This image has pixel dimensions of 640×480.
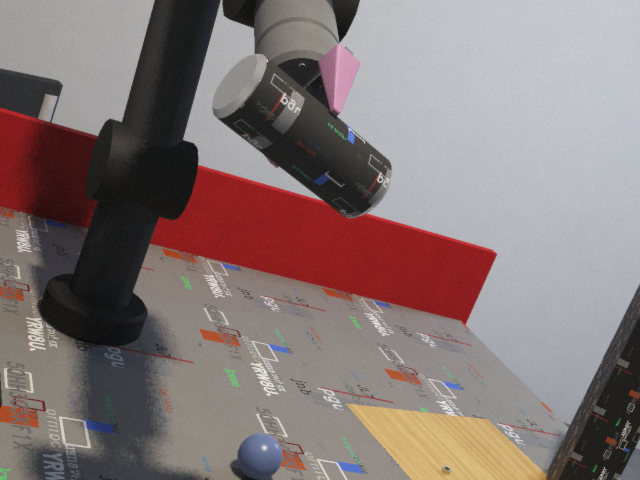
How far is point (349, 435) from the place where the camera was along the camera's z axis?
3.628 ft

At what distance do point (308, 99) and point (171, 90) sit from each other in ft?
1.350

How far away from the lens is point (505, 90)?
3517 millimetres

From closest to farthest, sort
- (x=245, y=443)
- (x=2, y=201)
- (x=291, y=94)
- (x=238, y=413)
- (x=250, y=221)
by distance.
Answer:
(x=291, y=94), (x=245, y=443), (x=238, y=413), (x=2, y=201), (x=250, y=221)

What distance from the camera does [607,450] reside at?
3.283ft

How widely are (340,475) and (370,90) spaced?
262.7 cm

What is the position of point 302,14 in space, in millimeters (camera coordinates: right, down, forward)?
(-14, -176, 773)

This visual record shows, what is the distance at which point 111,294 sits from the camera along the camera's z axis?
3.576 ft

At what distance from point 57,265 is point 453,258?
0.681m

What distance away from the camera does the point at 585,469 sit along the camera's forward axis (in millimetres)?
1010

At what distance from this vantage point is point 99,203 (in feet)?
3.536

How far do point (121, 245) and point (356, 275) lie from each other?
598mm

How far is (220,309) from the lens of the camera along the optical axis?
4.341ft

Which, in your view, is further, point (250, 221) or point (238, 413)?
point (250, 221)

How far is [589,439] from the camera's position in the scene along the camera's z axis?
1.005 meters

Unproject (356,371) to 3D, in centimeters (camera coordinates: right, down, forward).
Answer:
(4.8, 17.2, 129.6)

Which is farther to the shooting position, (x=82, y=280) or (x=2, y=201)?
(x=2, y=201)
